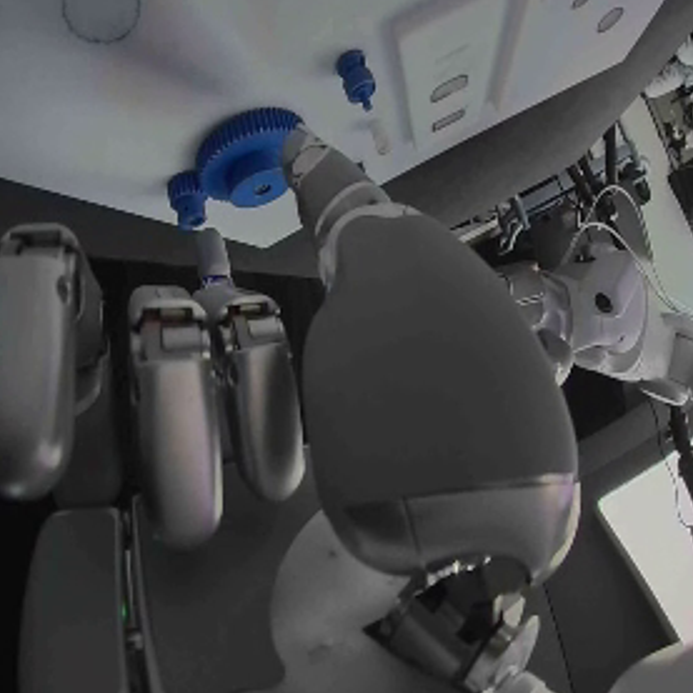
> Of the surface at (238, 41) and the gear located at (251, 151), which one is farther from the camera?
gear located at (251, 151)
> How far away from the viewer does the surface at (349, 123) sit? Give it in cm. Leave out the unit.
16.8
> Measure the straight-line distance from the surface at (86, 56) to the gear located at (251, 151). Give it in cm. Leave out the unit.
8.1
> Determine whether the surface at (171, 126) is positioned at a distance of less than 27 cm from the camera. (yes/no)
yes
